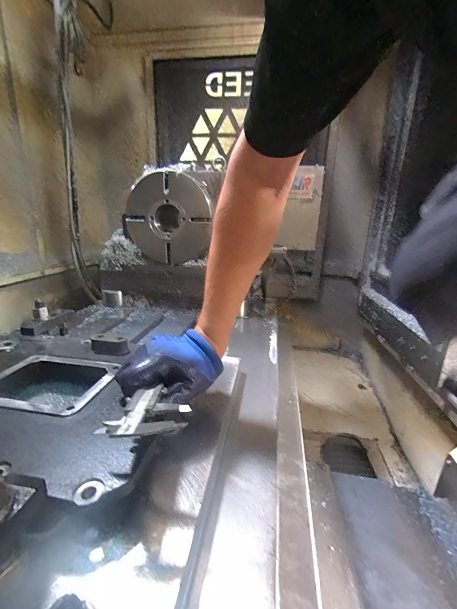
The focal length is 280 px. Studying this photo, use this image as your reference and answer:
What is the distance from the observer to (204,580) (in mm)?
222

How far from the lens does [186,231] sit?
801 mm

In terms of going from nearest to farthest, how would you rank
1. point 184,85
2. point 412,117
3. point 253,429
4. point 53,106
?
point 253,429, point 412,117, point 53,106, point 184,85

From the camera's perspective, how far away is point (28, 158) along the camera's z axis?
1100mm

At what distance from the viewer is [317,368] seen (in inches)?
59.10

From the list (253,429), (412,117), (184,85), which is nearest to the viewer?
(253,429)

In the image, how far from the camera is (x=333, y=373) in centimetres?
146.7

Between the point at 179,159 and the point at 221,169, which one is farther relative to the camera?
the point at 179,159

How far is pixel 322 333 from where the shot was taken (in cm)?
159.7

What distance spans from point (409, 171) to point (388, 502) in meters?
1.144

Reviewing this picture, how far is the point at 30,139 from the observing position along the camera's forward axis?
108.5cm

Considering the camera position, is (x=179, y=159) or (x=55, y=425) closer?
(x=55, y=425)

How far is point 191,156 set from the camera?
1.414 metres

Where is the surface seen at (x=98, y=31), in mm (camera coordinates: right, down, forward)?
(-569, -1196, 1222)

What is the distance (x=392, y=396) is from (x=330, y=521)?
75.2cm

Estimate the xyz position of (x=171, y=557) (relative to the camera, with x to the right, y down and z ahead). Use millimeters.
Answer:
(-43, 191, 210)

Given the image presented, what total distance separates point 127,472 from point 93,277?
1422 millimetres

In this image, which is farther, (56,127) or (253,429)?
(56,127)

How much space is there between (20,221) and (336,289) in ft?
4.905

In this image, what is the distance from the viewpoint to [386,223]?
4.067ft

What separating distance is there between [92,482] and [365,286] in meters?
1.412

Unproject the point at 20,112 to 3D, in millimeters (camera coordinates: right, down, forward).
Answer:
(-761, -701, 1019)

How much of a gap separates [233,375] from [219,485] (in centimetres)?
17.3
